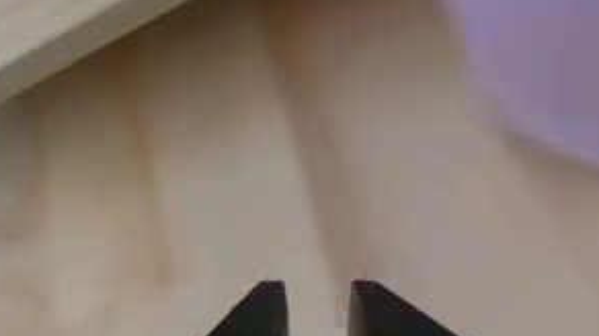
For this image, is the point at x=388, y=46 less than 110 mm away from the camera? No
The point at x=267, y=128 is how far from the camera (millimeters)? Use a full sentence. From the lens, the point at x=267, y=128 is about 203 mm away.
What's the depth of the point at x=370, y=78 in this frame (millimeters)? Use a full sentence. The depth of the point at x=370, y=78 is 196 mm.
